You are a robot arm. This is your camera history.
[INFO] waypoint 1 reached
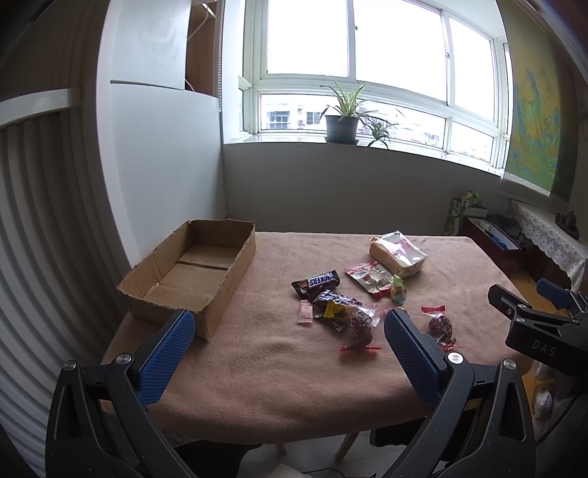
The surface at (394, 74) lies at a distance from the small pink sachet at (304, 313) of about 1.87 m.
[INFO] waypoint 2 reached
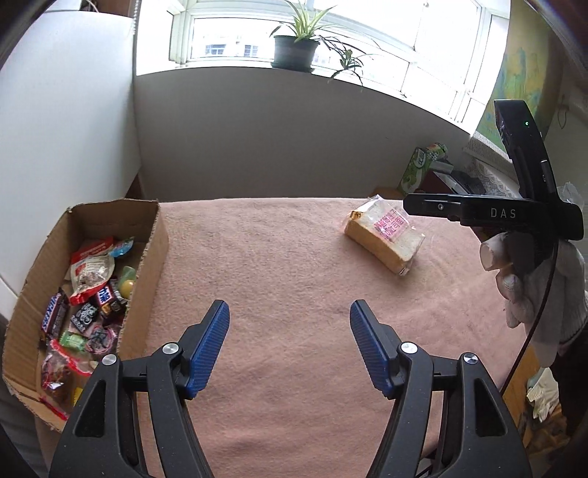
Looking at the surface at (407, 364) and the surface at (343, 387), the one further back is the surface at (343, 387).
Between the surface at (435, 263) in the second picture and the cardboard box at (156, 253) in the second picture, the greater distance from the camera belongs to the surface at (435, 263) in the second picture.
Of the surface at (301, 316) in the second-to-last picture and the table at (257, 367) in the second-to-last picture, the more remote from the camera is the surface at (301, 316) in the second-to-last picture.
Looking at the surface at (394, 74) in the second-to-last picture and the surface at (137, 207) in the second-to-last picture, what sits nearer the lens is the surface at (137, 207) in the second-to-last picture.
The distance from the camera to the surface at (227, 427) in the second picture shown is 0.14 m.
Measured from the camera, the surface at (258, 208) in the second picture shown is 0.35 m away.
